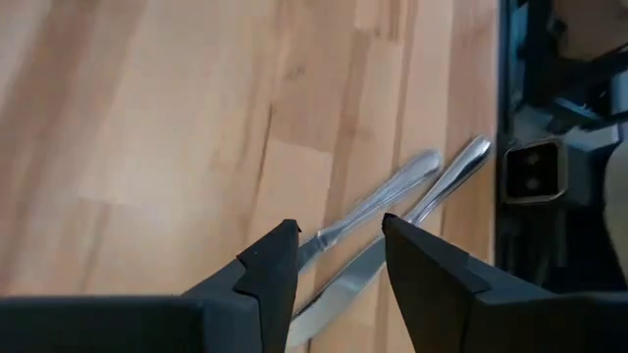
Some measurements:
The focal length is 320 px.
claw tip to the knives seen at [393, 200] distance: 0.11 m
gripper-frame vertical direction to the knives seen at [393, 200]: down
